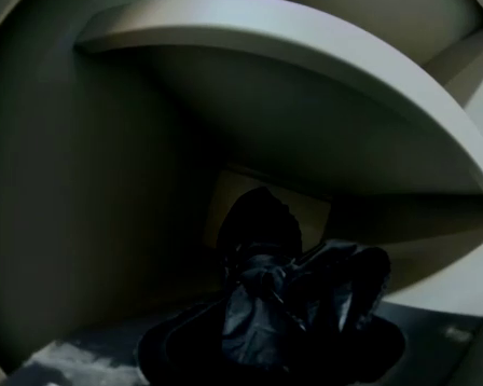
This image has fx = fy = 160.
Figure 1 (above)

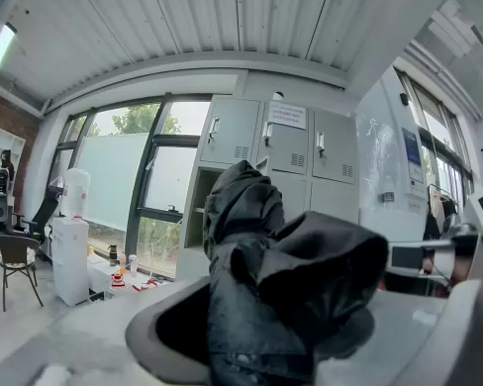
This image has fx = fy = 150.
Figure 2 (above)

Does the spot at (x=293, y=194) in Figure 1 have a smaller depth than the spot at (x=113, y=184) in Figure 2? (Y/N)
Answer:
Y
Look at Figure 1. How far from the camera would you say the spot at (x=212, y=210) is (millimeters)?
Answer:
363
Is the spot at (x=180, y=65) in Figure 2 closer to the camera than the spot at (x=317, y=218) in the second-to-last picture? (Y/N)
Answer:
N
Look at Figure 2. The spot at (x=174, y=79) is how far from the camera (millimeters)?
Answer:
1454
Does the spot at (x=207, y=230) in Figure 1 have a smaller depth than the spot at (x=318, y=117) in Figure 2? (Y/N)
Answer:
Y
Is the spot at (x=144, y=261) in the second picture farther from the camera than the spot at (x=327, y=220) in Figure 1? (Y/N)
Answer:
Y
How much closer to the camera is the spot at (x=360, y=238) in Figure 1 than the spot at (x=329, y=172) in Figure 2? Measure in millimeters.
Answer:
467
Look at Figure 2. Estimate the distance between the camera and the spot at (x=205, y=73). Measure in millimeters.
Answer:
1387
